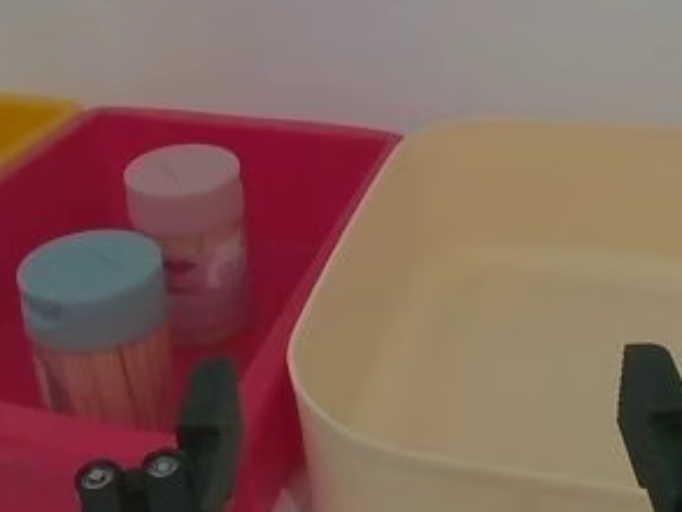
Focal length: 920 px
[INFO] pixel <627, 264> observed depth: 47.2 centimetres.
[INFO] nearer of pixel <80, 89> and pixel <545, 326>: Pixel <545, 326>.
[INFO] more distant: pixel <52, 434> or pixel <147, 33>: Pixel <147, 33>.
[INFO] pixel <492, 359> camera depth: 41.5 centimetres.
